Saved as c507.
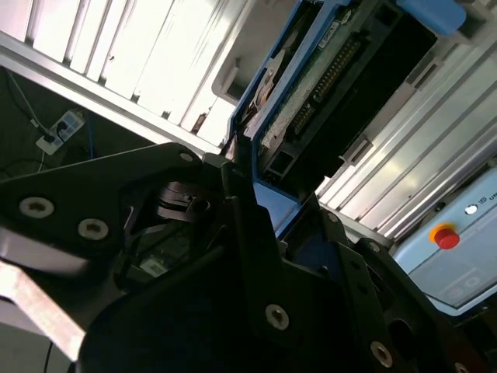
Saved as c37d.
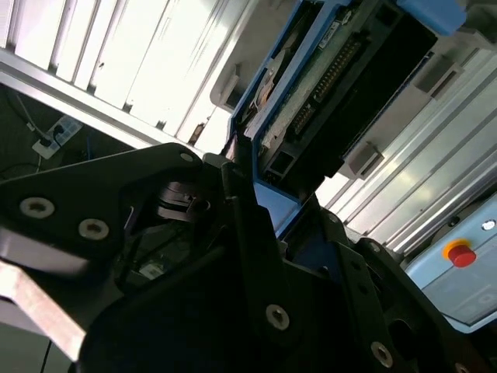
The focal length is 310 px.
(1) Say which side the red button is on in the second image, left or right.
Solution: right
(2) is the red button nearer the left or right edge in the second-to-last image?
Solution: right
